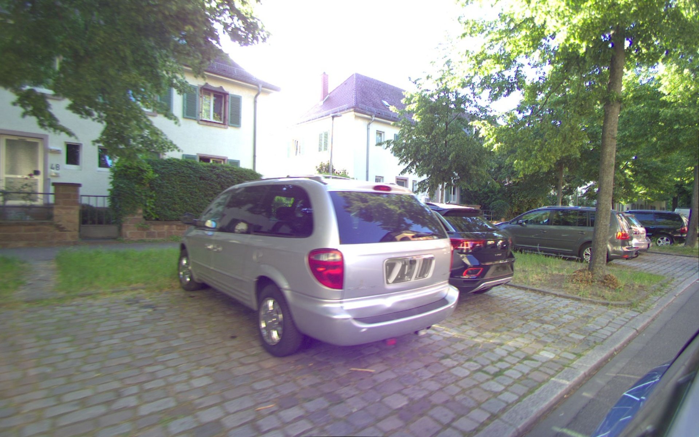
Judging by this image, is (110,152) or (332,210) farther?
(110,152)

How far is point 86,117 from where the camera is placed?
6.44m

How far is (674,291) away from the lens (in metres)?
6.98

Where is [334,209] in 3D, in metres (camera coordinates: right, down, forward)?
(-0.09, -0.04, 3.13)

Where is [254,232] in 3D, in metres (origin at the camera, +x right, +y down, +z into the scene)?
(-0.98, 0.19, 3.93)

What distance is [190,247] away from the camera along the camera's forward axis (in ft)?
18.2

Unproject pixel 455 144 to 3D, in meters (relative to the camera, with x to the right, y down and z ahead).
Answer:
(3.64, -2.21, 11.87)

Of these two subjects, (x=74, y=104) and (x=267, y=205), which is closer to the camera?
(x=267, y=205)

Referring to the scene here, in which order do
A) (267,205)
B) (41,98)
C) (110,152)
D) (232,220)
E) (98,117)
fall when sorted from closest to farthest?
(267,205) < (232,220) < (41,98) < (98,117) < (110,152)

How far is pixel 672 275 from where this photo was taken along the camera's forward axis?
8.42m

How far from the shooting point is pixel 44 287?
17.5 feet

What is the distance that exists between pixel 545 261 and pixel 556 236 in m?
1.92

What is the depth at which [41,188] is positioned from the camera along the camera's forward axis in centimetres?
1197

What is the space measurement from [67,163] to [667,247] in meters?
23.5

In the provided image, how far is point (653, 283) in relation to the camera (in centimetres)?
743

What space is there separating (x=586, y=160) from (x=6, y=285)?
2544 centimetres

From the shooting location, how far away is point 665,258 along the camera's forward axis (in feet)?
40.7

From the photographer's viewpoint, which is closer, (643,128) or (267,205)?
(267,205)

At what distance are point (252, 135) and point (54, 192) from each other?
28.7ft

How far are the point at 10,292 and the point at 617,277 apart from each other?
1109 centimetres

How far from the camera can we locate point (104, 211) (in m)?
11.9

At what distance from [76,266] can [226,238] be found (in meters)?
3.73

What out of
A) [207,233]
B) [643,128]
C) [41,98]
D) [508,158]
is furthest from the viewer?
[643,128]
